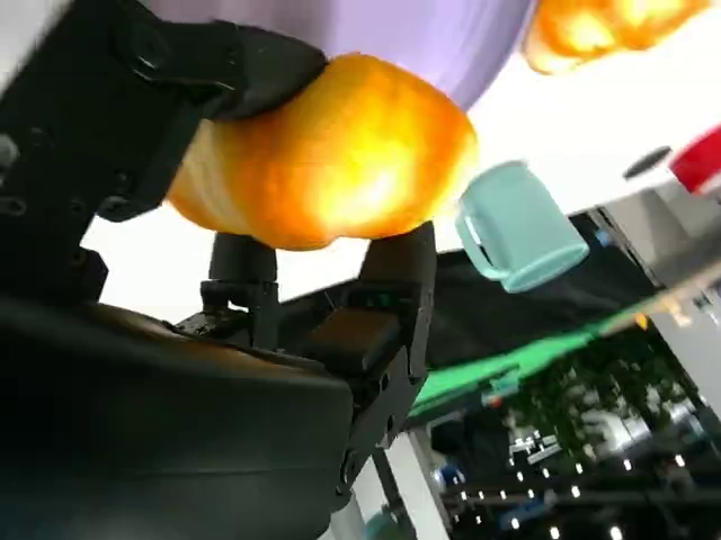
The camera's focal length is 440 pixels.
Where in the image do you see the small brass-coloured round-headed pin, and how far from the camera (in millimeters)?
Small brass-coloured round-headed pin not found.
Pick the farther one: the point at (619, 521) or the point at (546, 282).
The point at (619, 521).
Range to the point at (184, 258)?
~329 millimeters.
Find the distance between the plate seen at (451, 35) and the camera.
~225 millimeters.
